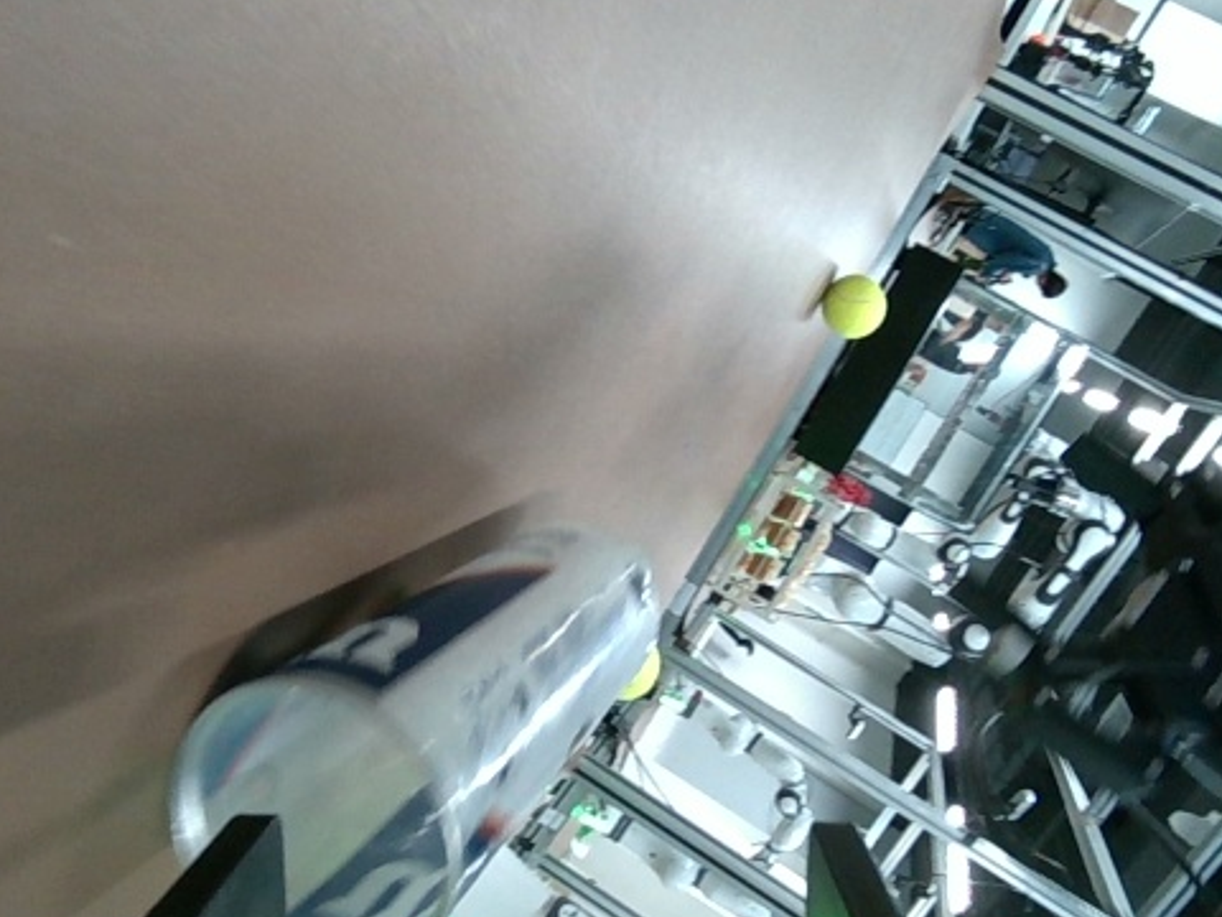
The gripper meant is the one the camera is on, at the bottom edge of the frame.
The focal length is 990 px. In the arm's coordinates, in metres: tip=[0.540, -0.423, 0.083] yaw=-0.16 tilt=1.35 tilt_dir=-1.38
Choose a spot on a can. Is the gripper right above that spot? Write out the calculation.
Can: pixel (400, 732)
Going straight down, the gripper lands at: (118, 594)
Gap right in the picture ≈ 0.007 m
Gap up in the picture ≈ -0.037 m
Picture right, in the arm's axes = (cos(yaw), sin(yaw)) = (cos(-0.16), sin(-0.16)) = (0.987, -0.159)
Picture up, in the arm's axes = (-sin(yaw), cos(yaw)) = (0.159, 0.987)
Move = gap right × picture right + gap up × picture up = 0.007 × (0.987, -0.159) + (-0.037) × (0.159, 0.987) = (0.001, -0.038) m
Target = tip + move = (0.540, -0.423) + (0.001, -0.038) = (0.541, -0.461) m
Distance to move = √(0.001² + (-0.038)²) = 0.038 m
Lined up (within 0.02 m)? 0.038 ≥ 0.02, so no
